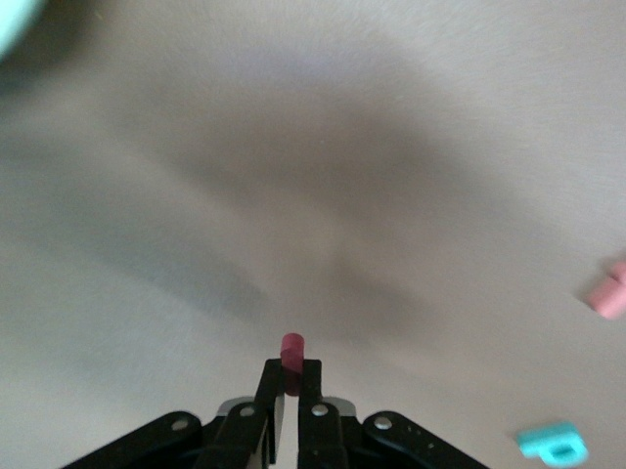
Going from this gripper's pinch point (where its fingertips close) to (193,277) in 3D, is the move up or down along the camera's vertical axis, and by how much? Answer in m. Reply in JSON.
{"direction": "up", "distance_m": 0.044}

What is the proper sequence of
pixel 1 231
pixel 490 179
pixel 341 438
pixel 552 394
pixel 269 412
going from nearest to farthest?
pixel 341 438
pixel 269 412
pixel 490 179
pixel 1 231
pixel 552 394

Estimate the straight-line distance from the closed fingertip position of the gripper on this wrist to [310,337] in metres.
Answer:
0.03

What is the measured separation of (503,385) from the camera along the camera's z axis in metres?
0.20

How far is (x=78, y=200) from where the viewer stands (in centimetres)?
16.2

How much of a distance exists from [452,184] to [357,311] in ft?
0.24

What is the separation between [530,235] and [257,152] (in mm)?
117

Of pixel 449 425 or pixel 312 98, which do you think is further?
pixel 449 425

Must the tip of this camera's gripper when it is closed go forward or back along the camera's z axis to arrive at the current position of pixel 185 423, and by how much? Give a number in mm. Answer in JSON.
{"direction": "back", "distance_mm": 55}

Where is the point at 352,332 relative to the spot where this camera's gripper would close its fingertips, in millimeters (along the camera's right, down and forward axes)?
(28, -16, 22)

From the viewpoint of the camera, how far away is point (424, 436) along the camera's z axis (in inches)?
4.06

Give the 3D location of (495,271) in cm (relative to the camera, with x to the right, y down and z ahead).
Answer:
(7.9, 1.4, 16.5)

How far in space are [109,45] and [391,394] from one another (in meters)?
0.20

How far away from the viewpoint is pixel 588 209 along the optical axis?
0.491ft

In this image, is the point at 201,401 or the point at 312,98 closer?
the point at 312,98

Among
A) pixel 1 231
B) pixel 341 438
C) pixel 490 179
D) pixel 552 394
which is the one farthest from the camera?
pixel 552 394

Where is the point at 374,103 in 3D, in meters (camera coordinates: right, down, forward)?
(0.021, -0.049, 0.136)

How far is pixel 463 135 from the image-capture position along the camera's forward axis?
0.14 meters

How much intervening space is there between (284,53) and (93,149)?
0.09 metres

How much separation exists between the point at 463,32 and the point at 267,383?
0.14 metres

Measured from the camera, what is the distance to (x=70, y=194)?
16.1 cm

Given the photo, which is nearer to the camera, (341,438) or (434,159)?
(341,438)

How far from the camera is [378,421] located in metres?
0.11

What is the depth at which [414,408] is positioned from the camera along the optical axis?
20.9 cm

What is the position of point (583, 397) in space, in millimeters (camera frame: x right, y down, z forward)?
(140, 83, 197)

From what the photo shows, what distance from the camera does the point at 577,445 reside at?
0.666ft

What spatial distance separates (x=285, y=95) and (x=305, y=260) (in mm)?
70
